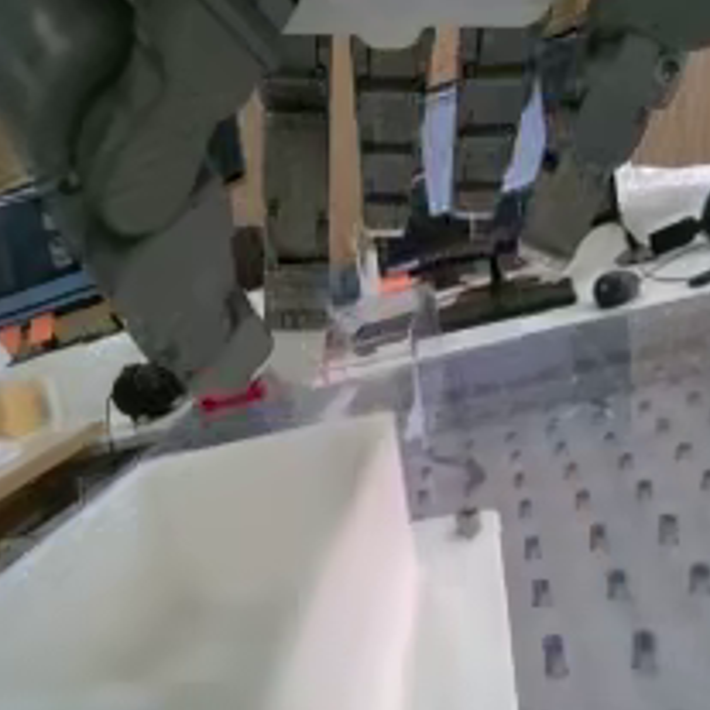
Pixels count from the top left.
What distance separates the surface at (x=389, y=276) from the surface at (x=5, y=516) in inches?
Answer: ~34.2in.
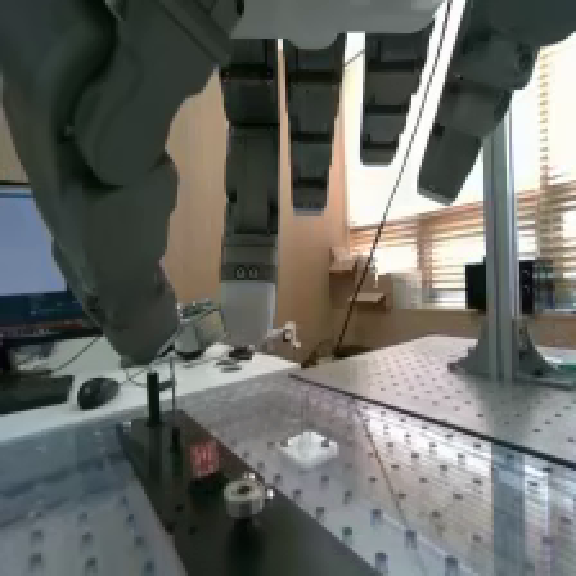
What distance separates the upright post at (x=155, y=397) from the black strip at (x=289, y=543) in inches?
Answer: ~8.9in.
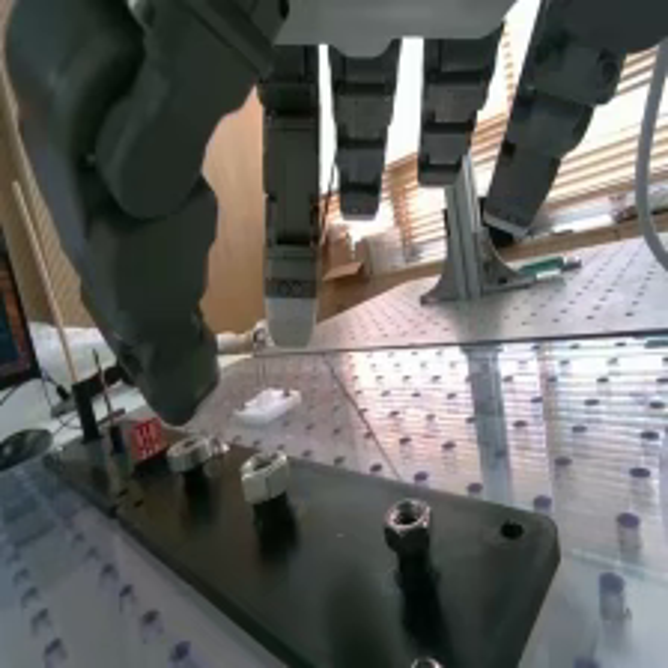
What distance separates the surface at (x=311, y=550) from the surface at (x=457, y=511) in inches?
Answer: ~2.0in.
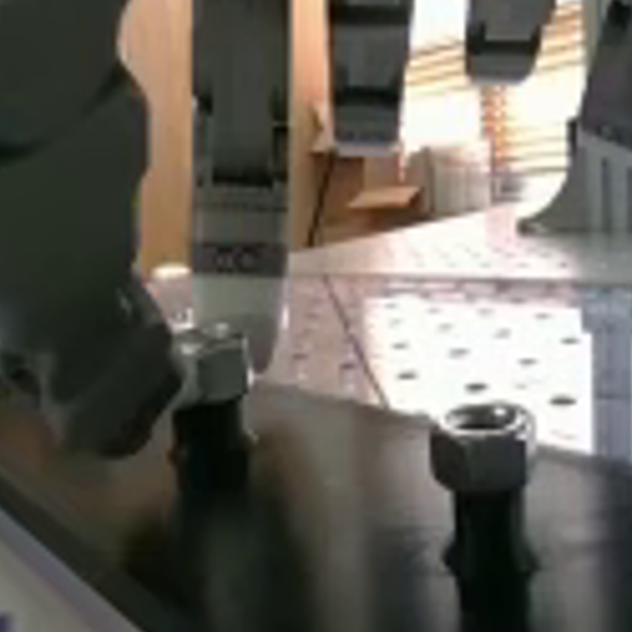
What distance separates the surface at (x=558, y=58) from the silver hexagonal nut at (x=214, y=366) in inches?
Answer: ~118.1in.
